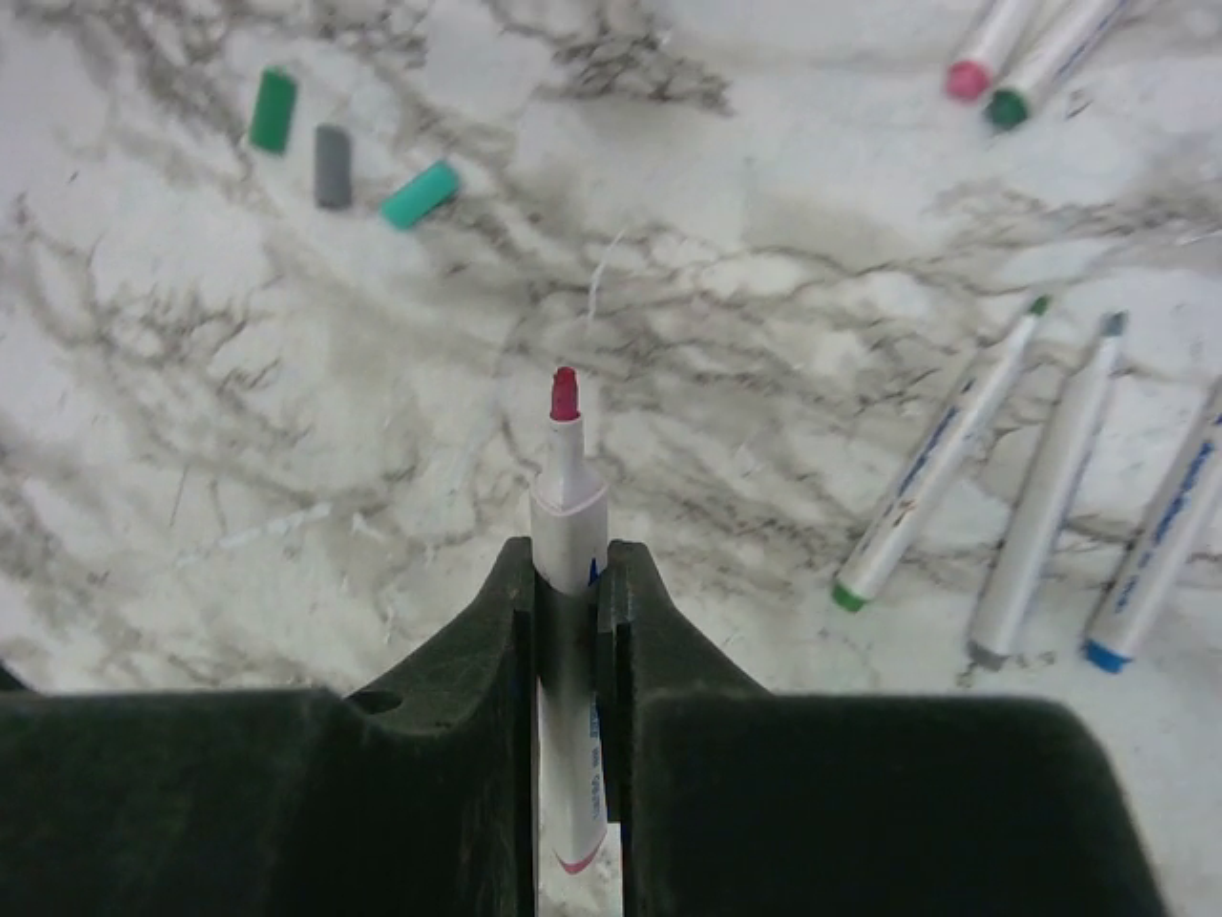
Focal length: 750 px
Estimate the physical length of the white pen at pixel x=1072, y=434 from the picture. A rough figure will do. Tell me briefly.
Looks like 11 cm.
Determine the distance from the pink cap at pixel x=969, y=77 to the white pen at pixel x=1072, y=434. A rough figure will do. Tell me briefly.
That's roughly 11 cm.
